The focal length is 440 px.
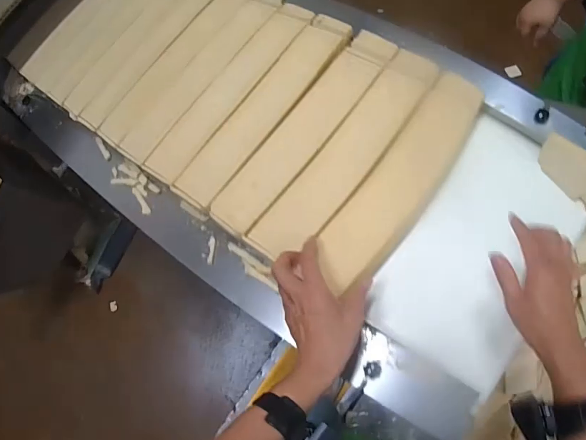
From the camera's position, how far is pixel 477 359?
0.525m

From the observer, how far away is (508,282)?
0.412 m

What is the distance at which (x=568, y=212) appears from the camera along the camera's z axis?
0.566 meters

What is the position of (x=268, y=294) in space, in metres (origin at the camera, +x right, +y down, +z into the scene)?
(-0.036, 0.102, 0.612)

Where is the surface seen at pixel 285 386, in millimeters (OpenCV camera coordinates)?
(-14, 177, 456)

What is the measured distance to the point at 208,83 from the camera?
71.7 centimetres

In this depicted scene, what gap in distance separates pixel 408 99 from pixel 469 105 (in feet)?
0.312

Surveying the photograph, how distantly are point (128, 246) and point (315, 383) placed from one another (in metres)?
1.489

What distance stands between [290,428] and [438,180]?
0.386 meters

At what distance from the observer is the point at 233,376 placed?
1.550 metres

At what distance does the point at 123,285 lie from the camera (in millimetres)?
1710

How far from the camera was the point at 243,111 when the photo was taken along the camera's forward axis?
2.235 ft

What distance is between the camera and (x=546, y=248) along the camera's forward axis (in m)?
0.413

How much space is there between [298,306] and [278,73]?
386 mm

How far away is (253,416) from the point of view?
0.417m

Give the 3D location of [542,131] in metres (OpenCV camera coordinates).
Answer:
(0.384, -0.156, 0.614)
